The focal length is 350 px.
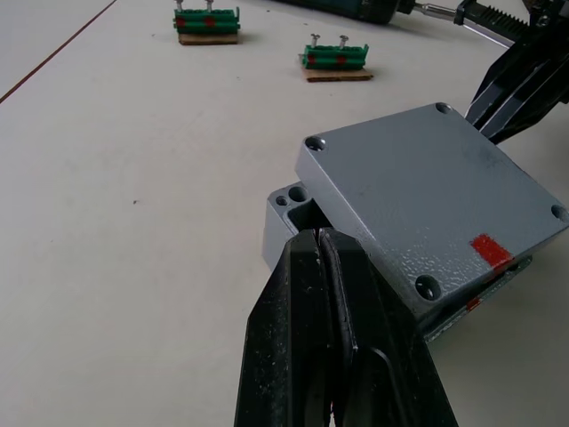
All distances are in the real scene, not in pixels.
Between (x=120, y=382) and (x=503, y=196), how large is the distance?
0.478 ft

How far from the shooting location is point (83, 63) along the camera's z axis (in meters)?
0.219

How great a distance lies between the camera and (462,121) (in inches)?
5.48

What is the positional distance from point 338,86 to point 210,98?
0.089 metres

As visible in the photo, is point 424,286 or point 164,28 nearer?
point 424,286

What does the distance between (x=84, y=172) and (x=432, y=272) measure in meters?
0.161

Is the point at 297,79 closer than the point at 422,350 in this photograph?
No

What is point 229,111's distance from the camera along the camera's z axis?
0.694 feet

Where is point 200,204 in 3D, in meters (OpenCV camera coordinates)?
(-0.041, -0.004, 0.168)

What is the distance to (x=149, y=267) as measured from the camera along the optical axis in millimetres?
146

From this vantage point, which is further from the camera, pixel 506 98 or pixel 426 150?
pixel 506 98

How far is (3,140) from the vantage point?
17.4 cm

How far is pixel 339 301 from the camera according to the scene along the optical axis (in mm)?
66

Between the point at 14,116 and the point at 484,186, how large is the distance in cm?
22.8

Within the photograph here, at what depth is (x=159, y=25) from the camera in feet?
0.842

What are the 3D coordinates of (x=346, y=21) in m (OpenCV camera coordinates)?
(0.052, -0.166, 0.301)

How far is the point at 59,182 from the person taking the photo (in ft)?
0.538

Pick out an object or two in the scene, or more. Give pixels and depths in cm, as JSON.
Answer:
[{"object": "box", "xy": [283, 223], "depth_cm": 11.6}]
